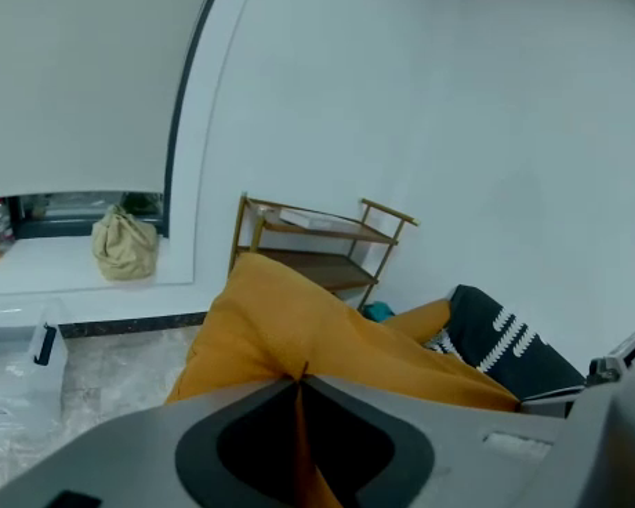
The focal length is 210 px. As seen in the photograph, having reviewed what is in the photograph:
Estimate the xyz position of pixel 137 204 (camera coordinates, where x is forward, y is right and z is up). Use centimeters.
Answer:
(74.6, -81.0, 23.8)

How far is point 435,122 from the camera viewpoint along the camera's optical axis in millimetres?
943

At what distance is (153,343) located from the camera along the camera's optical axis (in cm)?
76.3

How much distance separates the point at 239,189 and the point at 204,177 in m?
0.14

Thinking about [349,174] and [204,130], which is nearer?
[204,130]

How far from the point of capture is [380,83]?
0.86 m

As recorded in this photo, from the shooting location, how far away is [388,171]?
1168mm

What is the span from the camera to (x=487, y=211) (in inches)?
31.86

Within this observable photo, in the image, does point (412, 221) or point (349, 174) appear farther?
point (349, 174)

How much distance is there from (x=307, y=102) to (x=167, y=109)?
21.50 inches

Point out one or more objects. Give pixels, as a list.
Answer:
- wall (479, 122)

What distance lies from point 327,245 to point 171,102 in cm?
99.9

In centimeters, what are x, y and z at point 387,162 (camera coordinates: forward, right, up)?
(114.6, 40.6, 53.1)

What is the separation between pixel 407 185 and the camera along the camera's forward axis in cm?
109.1

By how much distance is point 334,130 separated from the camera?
87.7 centimetres

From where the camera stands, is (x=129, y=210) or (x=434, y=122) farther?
(x=434, y=122)

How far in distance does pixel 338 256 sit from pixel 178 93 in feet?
3.58

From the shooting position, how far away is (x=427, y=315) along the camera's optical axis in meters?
0.71
